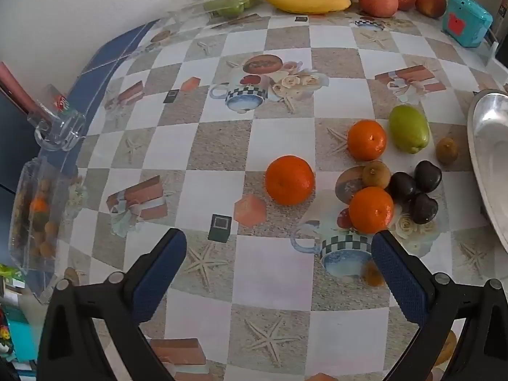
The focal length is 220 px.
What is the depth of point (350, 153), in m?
0.197
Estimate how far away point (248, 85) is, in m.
0.265
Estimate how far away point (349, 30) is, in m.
0.291
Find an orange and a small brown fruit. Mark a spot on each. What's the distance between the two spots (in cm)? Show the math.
Orange: at (290, 180), depth: about 17.0 cm
Small brown fruit: at (447, 150), depth: about 17.3 cm
Difference in the image plane: about 16.0 cm
Depth difference = 17.3 - 17.0 = 0.3 cm
Total distance = sqrt(difference in the image plane^2 + depth difference^2) = sqrt(16.0^2 + 0.3^2) = 16.0 cm
